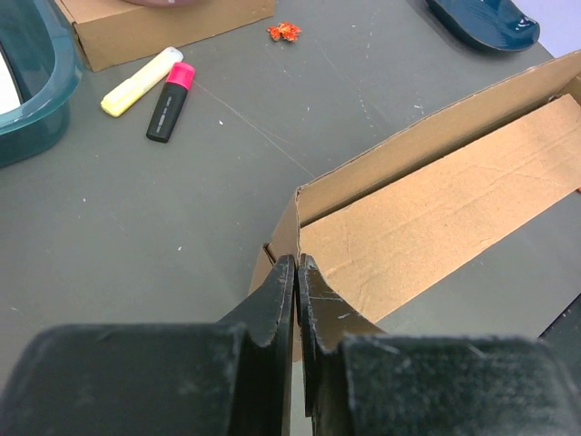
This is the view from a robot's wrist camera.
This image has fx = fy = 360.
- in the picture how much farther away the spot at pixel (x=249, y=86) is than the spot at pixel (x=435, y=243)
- about 0.254 m
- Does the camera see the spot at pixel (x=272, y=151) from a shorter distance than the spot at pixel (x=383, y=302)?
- no
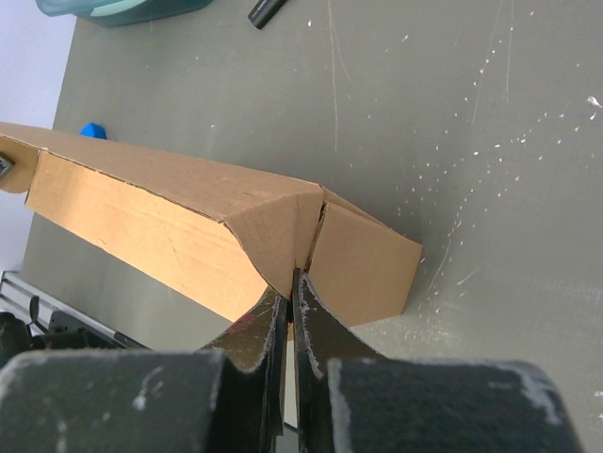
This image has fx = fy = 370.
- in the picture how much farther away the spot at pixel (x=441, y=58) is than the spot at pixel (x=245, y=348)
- about 0.239 m
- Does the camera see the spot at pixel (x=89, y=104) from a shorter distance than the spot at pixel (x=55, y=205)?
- no
